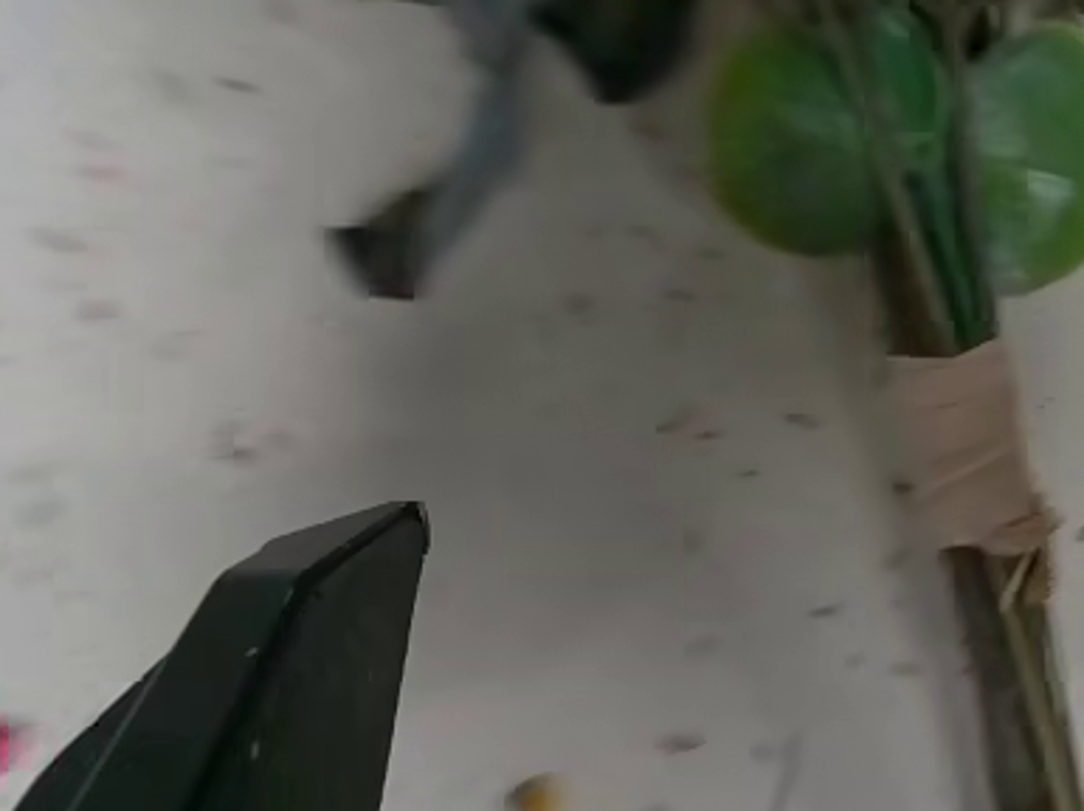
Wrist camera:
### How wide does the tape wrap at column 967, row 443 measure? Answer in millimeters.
13mm.

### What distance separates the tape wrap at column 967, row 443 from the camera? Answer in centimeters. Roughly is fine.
12cm.

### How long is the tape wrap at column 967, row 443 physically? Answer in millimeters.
23mm.

